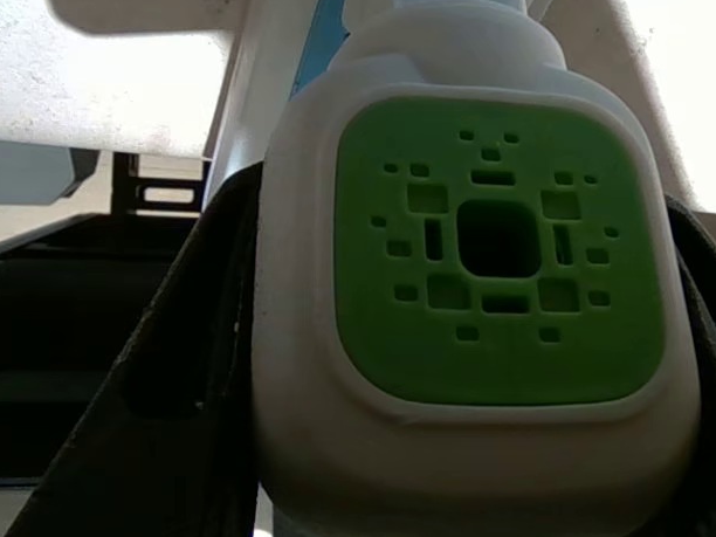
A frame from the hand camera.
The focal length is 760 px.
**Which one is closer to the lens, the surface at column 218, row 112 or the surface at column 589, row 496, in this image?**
surface at column 589, row 496

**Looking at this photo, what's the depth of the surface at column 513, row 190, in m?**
0.084

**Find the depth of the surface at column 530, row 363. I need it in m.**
0.078

